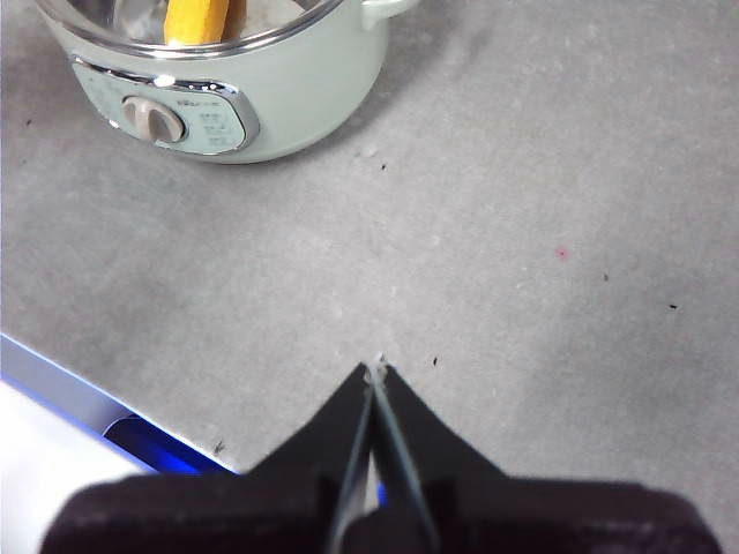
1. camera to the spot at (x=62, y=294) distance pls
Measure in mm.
395 millimetres
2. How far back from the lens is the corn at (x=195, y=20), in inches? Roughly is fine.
15 inches
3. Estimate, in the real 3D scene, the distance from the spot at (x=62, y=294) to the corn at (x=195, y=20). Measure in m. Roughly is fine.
0.23 metres
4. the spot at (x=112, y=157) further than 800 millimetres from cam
no
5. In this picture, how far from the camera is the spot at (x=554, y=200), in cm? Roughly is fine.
42 centimetres
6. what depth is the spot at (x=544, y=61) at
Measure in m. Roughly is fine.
0.47 metres
